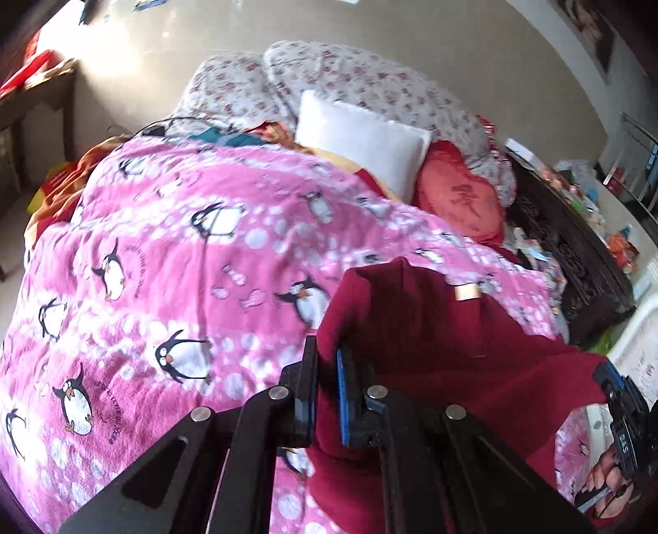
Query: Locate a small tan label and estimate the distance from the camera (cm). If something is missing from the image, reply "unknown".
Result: x=467, y=293, 26.6 cm
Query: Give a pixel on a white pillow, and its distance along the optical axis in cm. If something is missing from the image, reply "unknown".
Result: x=362, y=140, 61.1 cm
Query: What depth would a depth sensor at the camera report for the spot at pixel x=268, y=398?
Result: 7.3 cm.
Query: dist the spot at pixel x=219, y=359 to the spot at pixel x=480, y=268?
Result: 47.4 cm.
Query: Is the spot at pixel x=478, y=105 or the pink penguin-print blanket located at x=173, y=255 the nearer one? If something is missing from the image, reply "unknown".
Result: The pink penguin-print blanket located at x=173, y=255.
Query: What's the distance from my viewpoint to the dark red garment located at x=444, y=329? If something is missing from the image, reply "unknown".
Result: 23.7 cm.
